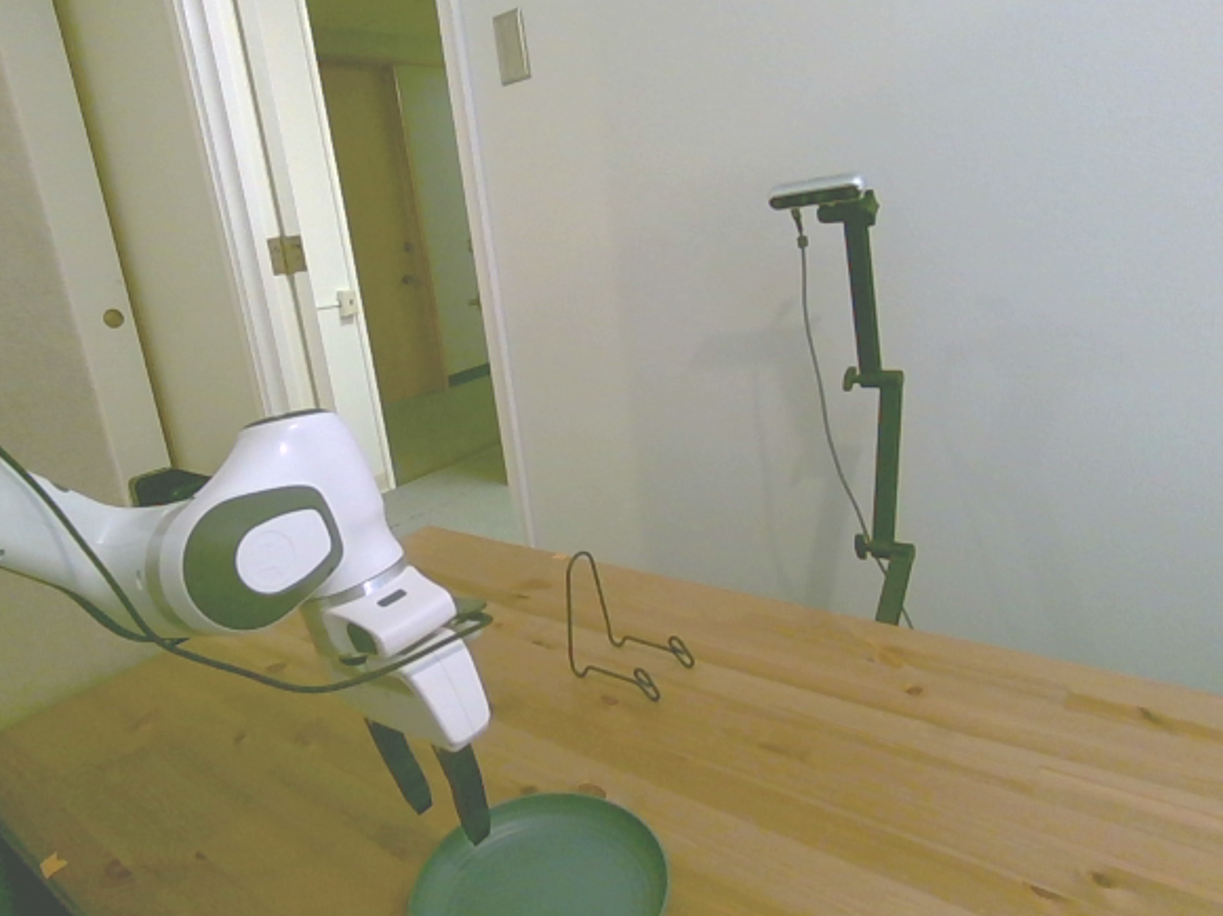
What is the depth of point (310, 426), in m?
0.59
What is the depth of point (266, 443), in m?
0.57
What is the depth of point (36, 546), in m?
0.53
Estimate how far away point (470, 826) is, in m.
0.63
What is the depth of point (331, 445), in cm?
59.4
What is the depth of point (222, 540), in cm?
50.9
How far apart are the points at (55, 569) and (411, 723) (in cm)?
26.2
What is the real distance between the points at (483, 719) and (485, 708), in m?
0.007
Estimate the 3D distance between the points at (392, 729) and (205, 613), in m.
0.24
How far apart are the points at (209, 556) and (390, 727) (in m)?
0.26
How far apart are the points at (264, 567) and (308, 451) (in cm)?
9.4
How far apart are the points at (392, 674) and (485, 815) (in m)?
0.14
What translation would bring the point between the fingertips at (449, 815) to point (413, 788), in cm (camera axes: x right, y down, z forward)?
-3.3, -1.1, 2.6
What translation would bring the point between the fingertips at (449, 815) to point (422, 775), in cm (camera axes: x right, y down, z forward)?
-2.7, -1.9, 3.1
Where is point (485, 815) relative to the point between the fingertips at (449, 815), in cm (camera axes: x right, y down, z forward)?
3.2, -1.7, -3.6
